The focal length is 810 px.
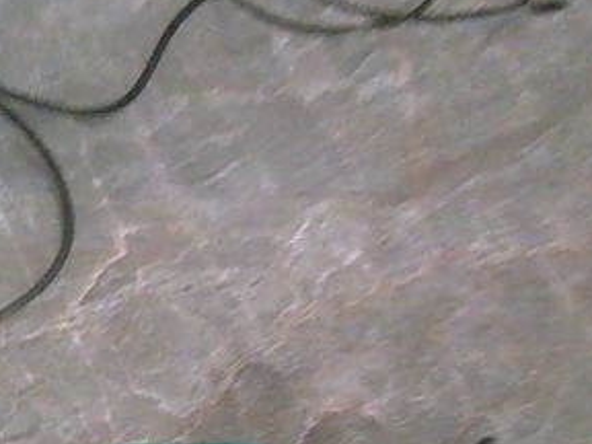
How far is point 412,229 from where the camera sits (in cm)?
20.7

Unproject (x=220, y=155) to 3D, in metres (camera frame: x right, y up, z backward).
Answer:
(-0.017, 0.015, -0.189)

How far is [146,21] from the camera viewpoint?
0.19 metres

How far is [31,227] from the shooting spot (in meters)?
0.17

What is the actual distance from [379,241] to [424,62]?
5.2 centimetres

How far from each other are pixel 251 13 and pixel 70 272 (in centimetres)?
7.9

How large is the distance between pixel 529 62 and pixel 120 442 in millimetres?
155

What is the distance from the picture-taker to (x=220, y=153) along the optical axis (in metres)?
0.19

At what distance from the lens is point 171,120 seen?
0.18 m

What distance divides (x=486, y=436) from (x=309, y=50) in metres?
0.11

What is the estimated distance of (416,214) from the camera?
209 mm

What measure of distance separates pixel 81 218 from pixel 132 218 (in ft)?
0.04

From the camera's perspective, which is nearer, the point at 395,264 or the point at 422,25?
the point at 395,264

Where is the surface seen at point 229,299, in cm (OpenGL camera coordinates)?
(-1.5, -1.8, -18.1)

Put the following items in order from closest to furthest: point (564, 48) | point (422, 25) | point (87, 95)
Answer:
point (87, 95) → point (422, 25) → point (564, 48)

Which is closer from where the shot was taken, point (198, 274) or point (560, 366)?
point (198, 274)

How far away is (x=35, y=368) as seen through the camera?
0.521ft

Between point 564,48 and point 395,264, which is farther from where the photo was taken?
point 564,48

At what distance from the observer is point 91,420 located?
161 millimetres

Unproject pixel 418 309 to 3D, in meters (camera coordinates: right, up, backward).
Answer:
(0.030, -0.022, -0.203)

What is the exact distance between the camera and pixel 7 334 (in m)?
0.16

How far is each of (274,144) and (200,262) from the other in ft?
0.12

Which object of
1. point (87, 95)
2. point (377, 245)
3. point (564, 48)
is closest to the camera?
point (87, 95)
